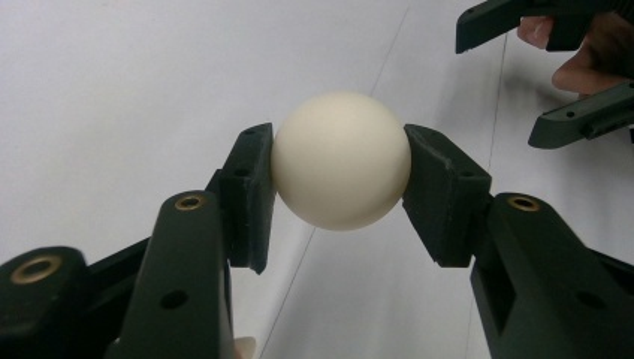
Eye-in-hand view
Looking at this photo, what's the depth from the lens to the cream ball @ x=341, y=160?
Estimated at 7.2 centimetres.
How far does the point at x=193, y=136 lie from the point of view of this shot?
Estimated at 19.5 centimetres.
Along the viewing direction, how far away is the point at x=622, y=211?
21.6 centimetres.
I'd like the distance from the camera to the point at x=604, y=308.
I'd say 4.8 centimetres.
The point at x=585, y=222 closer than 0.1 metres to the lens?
Nope
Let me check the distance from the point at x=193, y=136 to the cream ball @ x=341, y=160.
I'd say 14.8 centimetres.
